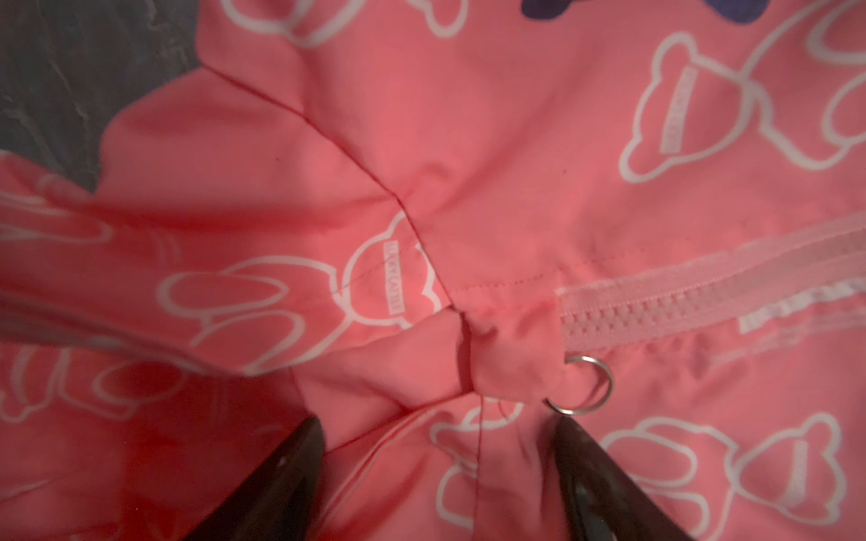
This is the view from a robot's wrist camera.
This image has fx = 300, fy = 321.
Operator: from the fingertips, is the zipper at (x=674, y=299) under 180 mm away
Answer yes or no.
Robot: yes
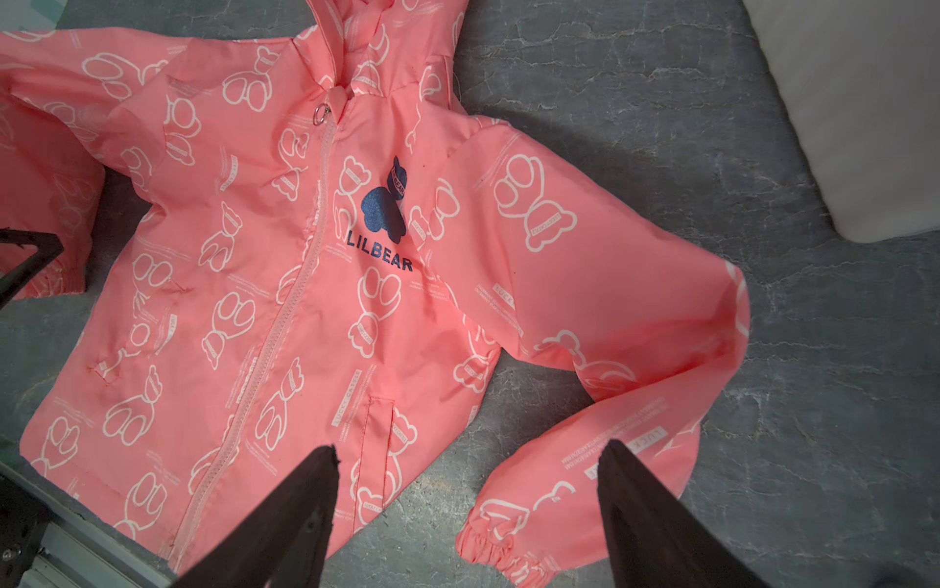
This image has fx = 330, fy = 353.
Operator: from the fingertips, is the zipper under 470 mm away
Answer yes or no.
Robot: yes
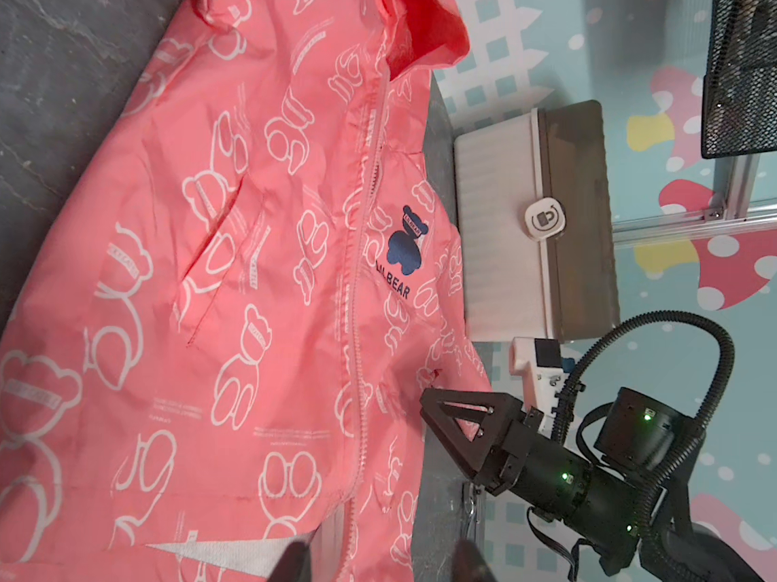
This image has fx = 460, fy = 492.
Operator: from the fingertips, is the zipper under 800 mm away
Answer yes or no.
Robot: yes
